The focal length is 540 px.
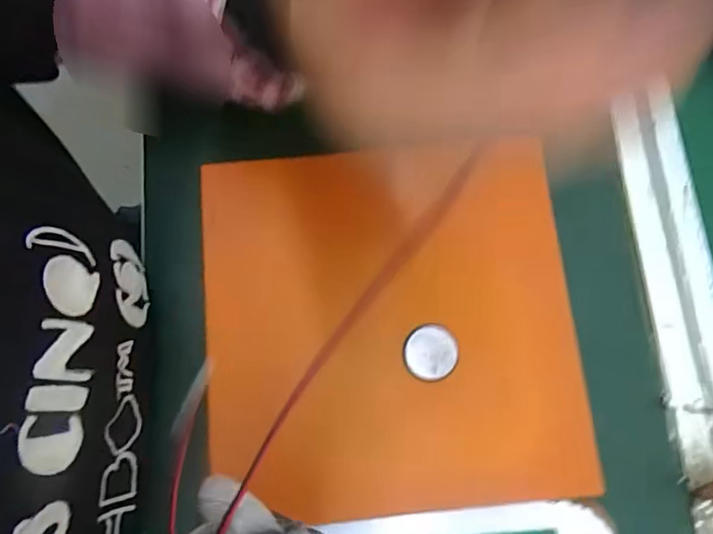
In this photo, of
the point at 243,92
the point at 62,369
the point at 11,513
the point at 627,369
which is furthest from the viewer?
the point at 627,369

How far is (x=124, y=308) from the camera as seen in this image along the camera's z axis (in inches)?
10.42

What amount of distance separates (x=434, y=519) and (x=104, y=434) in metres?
0.167

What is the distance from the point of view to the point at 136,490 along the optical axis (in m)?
0.266

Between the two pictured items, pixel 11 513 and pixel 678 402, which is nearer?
pixel 11 513

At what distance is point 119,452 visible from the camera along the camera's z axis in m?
0.256

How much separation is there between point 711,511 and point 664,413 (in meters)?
0.053

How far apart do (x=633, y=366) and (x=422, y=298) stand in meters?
0.137

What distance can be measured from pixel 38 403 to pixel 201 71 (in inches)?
6.31

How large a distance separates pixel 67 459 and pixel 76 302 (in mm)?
66

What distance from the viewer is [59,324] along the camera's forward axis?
22.8 cm

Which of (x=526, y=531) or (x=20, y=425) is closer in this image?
(x=20, y=425)

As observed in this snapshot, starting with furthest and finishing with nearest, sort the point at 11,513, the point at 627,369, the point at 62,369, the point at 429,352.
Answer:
1. the point at 627,369
2. the point at 429,352
3. the point at 62,369
4. the point at 11,513

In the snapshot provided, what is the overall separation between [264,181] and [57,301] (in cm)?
13.3

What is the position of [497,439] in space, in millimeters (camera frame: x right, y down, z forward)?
(76, 92, 289)

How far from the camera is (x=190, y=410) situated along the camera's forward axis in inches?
11.17

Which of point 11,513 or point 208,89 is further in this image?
point 208,89

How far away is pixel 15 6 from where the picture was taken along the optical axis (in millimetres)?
250

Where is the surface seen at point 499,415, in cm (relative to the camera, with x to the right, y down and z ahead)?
(7.7, 8.0, 29.1)

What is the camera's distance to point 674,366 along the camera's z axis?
312mm

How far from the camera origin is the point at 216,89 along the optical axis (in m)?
0.259

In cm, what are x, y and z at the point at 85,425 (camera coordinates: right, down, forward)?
(-11.7, 6.8, 23.6)

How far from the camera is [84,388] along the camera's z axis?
0.236m
